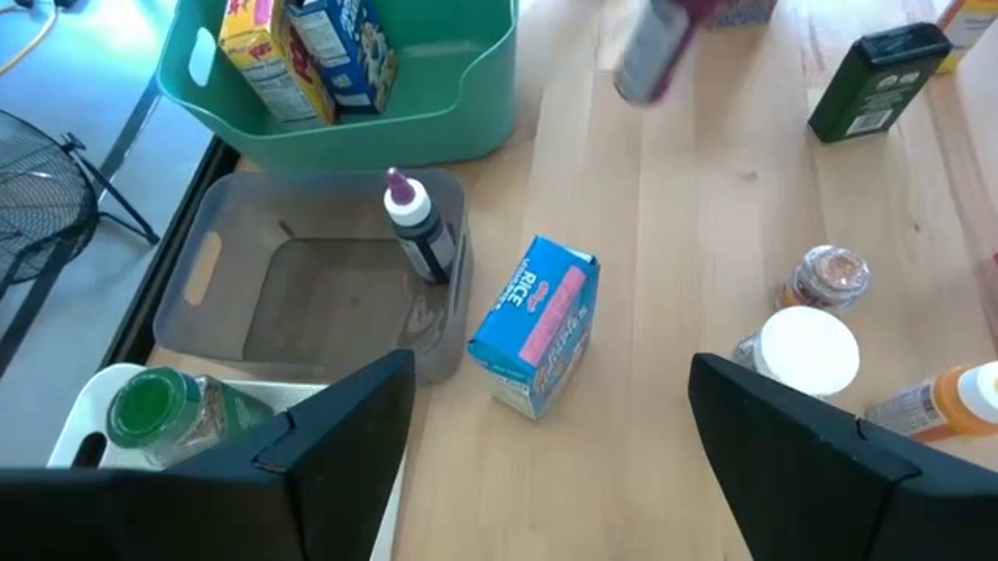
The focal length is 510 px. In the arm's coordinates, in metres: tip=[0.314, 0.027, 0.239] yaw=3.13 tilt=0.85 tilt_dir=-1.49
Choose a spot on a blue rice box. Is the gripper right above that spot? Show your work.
Blue rice box: at (535, 324)
Where the gripper would land: (560, 498)
Error right in the picture ≈ -0.007 m
Error up in the picture ≈ 0.065 m
Picture right, in the arm's axes = (cos(yaw), sin(yaw)) = (cos(3.13), sin(3.13)) = (-1.000, 0.012)
Picture up, in the arm's axes = (-sin(yaw), cos(yaw)) = (-0.012, -1.000)
Move = error right × picture right + error up × picture up = -0.007 × (-1.000, 0.012) + 0.065 × (-0.012, -1.000) = (0.006, -0.065) m
New position = tip + move = (0.314, 0.027) + (0.006, -0.065) = (0.320, -0.038) m
Length of the move = √(0.006² + (-0.065)²) = 0.065 m
Lined up (within 0.02 m)? 0.065 ≥ 0.02, so no
